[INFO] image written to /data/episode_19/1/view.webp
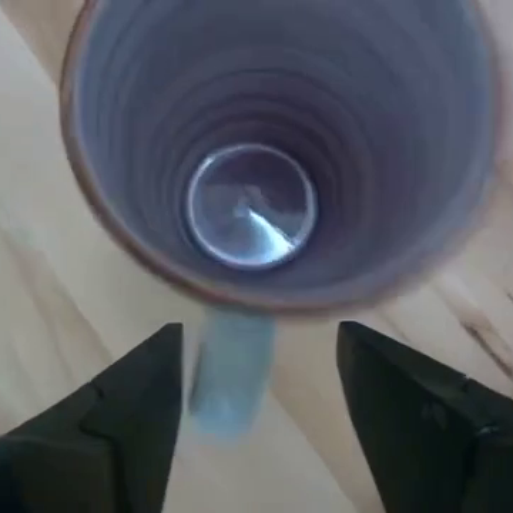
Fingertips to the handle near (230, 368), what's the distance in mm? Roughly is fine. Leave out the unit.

73

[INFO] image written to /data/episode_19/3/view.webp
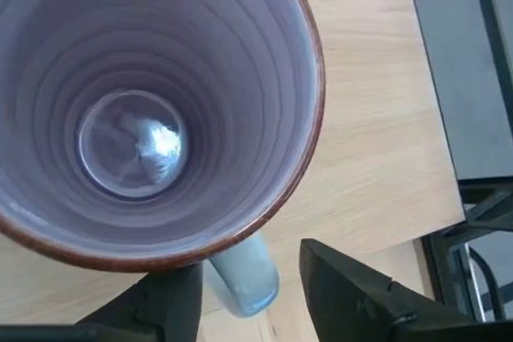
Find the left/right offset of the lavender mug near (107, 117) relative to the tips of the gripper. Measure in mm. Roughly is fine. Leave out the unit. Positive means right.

-55

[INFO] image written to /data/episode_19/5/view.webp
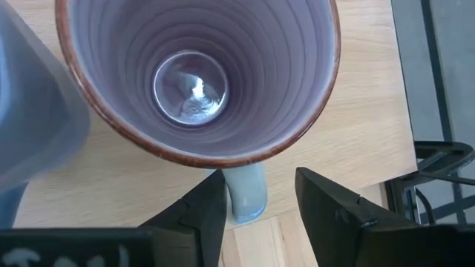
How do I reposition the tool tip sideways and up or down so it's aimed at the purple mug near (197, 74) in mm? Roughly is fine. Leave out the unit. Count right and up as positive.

(-35, 39)

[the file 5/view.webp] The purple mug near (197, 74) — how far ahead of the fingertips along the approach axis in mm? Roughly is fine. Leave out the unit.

52

